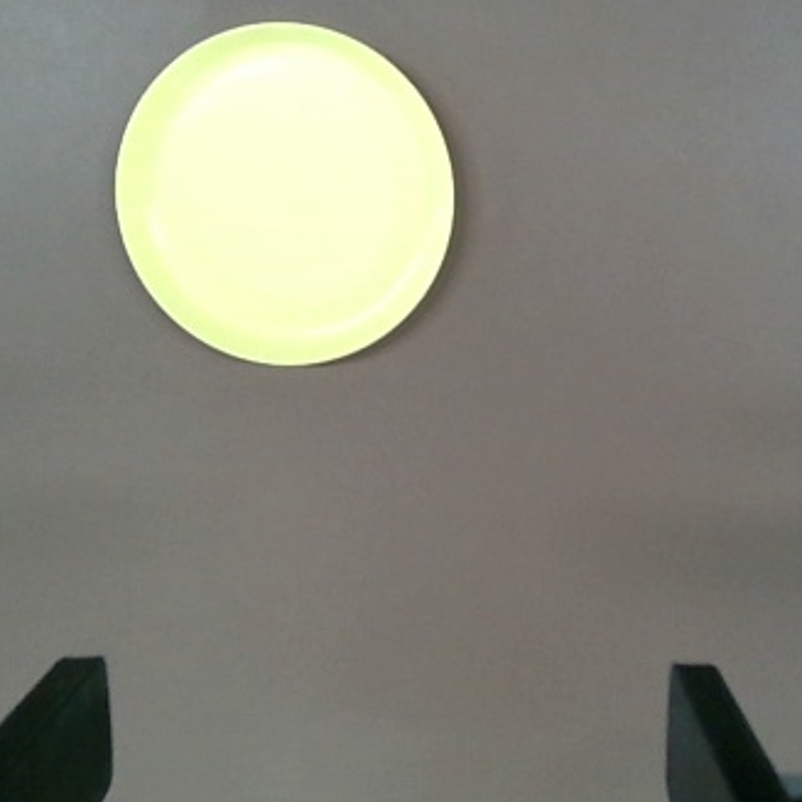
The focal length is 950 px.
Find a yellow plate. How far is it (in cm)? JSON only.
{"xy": [285, 190], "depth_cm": 52.8}
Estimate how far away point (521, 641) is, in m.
0.577
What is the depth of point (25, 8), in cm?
51.9
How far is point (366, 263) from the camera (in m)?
0.533
